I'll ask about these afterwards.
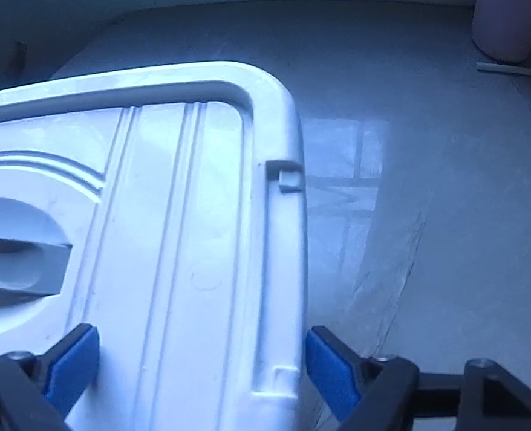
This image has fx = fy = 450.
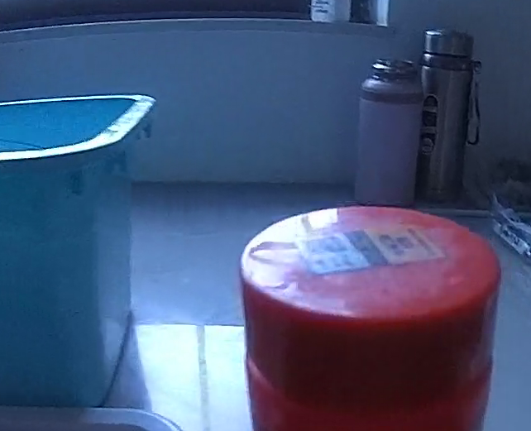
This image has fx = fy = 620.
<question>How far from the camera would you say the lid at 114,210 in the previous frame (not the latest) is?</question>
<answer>17.8 centimetres</answer>
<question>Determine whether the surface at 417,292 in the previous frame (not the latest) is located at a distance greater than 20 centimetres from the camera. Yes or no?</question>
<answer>yes</answer>
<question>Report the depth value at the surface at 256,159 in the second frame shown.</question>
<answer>92.7 centimetres</answer>
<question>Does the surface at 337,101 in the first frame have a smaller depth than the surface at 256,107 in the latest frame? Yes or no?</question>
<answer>yes</answer>
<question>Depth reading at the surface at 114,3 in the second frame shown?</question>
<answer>99.0 centimetres</answer>
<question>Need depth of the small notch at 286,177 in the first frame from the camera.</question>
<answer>16.3 centimetres</answer>
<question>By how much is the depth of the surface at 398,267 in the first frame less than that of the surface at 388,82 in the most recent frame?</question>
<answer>43.5 centimetres</answer>
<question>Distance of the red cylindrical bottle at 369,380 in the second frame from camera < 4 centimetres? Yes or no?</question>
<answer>no</answer>
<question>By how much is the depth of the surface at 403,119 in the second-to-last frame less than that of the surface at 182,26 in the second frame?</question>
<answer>43.0 centimetres</answer>
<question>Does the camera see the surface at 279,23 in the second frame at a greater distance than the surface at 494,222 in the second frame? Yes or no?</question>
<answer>yes</answer>
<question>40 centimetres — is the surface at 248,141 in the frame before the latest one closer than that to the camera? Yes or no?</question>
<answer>yes</answer>
